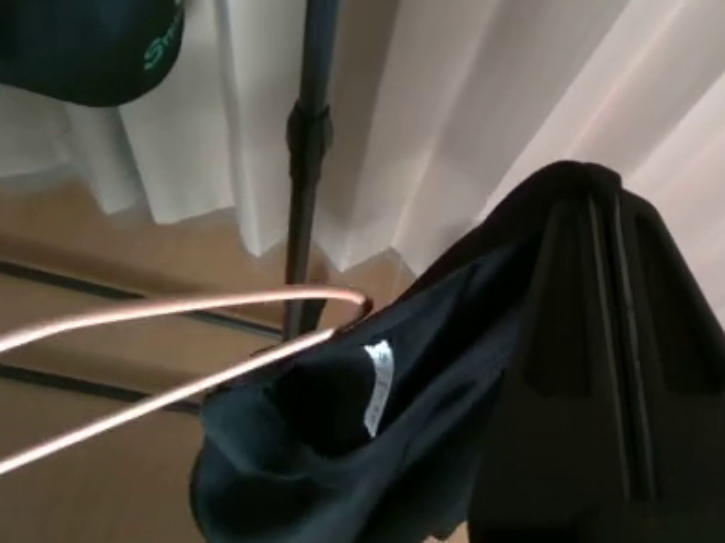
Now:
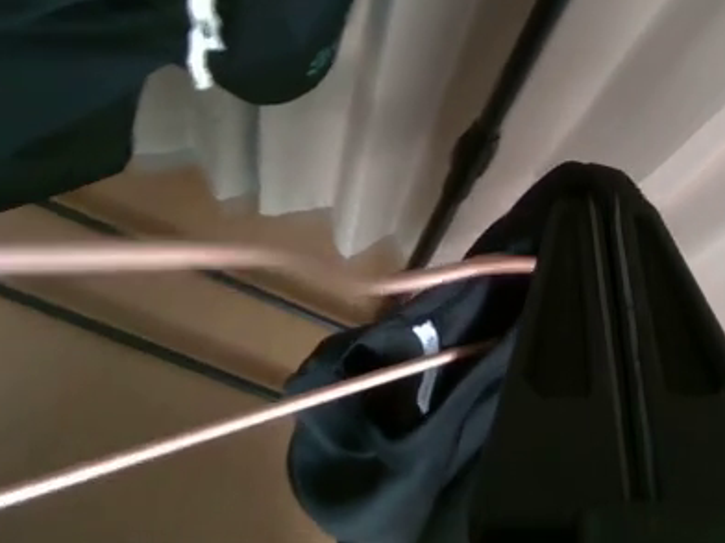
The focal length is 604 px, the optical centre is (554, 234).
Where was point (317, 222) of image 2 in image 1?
[221, 224]
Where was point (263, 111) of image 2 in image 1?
[124, 116]
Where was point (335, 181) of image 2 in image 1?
[230, 180]
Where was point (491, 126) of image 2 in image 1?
[312, 104]
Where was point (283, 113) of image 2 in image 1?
[148, 116]
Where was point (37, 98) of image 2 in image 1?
out of view
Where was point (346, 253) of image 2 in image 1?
[256, 252]
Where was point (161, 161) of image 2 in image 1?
[35, 182]
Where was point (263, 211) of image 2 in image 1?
[159, 220]
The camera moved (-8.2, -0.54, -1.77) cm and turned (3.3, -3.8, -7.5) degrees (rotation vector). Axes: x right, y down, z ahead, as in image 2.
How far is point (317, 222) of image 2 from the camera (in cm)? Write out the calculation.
Same point in image 1: (221, 224)
Lens distortion: small
Without the rotation = (221, 224) rotated by (-3.3, 3.8, 7.5) degrees = (273, 219)
Disparity in x = 273 - 317 = -44 px
Pixels from centre = 273 - 554 = -281 px
Depth = (focal length * move right - pixels from centre * move ahead) / disparity = (604 * (-8.2) - (-281) * (-1.77)) / (-44) = (-4952.8 - 497.37) / (-44) = -5450.17 / (-44) = 123.9 cm
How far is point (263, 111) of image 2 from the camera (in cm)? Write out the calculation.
Same point in image 1: (124, 116)
Lens distortion: small
Without the rotation = (124, 116) rotated by (-3.3, 3.8, 7.5) degrees = (202, 106)
Disparity in x = 202 - 263 = -61 px
Pixels from centre = 202 - 554 = -352 px
Depth = (focal length * move right - pixels from centre * move ahead) / disparity = (604 * (-8.2) - (-352) * (-1.77)) / (-61) = (-4952.8 - 623.04) / (-61) = -5575.84 / (-61) = 91.4 cm
